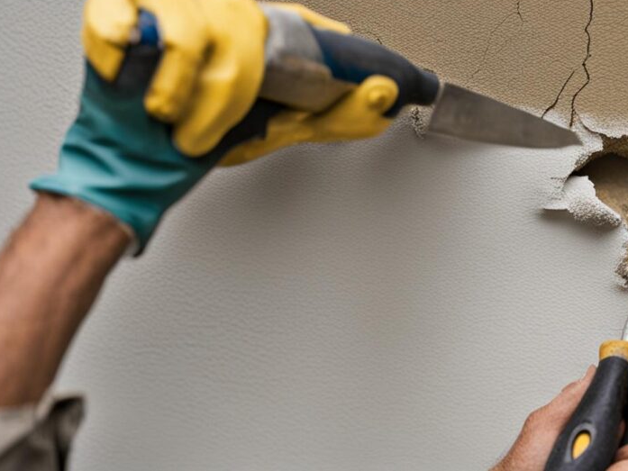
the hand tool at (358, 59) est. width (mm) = 44
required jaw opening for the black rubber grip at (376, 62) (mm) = 27
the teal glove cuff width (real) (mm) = 78
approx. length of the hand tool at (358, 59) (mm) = 283
